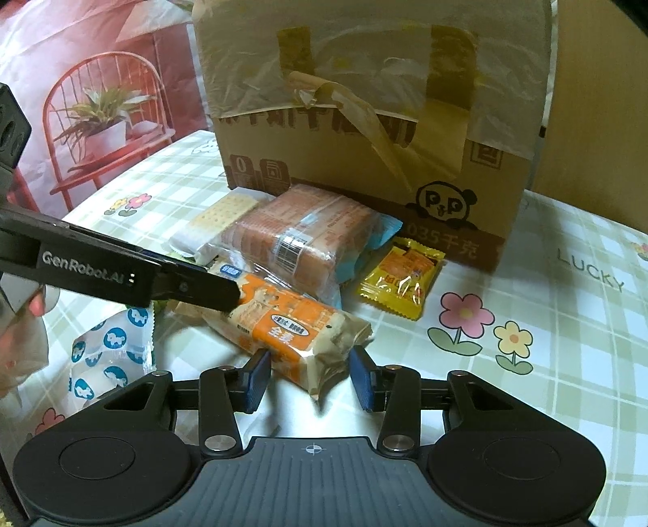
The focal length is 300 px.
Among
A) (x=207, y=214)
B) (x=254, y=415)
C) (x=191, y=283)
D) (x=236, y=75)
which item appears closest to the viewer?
(x=191, y=283)

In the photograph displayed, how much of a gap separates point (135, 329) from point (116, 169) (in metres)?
0.902

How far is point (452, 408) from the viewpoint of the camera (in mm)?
72

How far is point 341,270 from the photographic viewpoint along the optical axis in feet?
0.619

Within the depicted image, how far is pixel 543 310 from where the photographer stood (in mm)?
183

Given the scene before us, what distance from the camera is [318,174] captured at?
248mm

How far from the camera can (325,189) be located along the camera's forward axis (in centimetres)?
25.5

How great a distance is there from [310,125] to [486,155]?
13.5 cm

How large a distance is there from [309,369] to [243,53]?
24.3cm

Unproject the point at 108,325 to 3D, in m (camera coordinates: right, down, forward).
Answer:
(-0.139, 0.032, 0.170)

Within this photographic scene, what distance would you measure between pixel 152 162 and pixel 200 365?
465 mm

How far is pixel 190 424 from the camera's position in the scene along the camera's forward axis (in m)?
0.147

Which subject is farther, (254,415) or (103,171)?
(103,171)

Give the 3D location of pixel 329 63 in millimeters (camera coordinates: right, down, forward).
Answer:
(12, -150, 171)

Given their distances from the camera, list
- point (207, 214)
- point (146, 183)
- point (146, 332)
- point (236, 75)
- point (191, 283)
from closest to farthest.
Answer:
1. point (191, 283)
2. point (146, 332)
3. point (236, 75)
4. point (207, 214)
5. point (146, 183)

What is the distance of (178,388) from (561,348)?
9.23 inches

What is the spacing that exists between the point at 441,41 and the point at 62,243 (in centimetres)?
21.0

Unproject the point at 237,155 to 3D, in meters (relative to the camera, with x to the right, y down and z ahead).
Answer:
(-0.077, -0.128, 0.287)

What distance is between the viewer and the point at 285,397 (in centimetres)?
16.3

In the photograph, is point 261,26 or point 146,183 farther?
point 146,183

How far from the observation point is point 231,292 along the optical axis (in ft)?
0.495

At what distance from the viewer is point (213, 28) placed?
0.187m

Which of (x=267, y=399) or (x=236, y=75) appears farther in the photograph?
(x=236, y=75)
